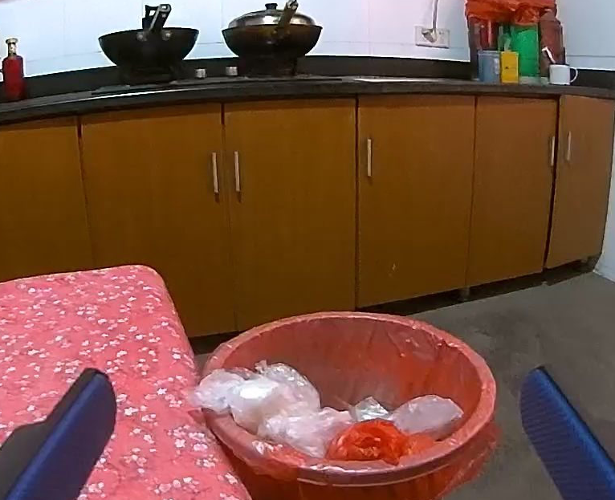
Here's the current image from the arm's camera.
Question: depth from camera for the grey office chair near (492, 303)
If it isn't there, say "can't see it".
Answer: can't see it

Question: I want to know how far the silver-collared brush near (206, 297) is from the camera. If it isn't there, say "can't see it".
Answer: can't see it

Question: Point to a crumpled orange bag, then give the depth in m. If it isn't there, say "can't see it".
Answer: (364, 442), 0.36 metres

